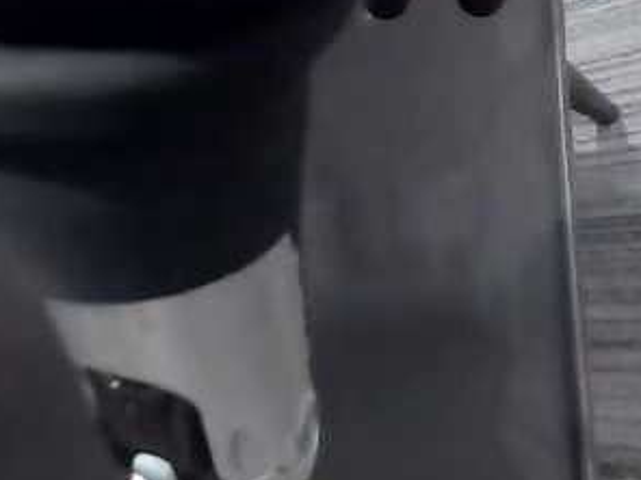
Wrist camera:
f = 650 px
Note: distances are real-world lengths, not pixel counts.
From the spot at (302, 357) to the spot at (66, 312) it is 3cm.
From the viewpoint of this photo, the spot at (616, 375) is 63cm away.
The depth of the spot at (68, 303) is 8cm.
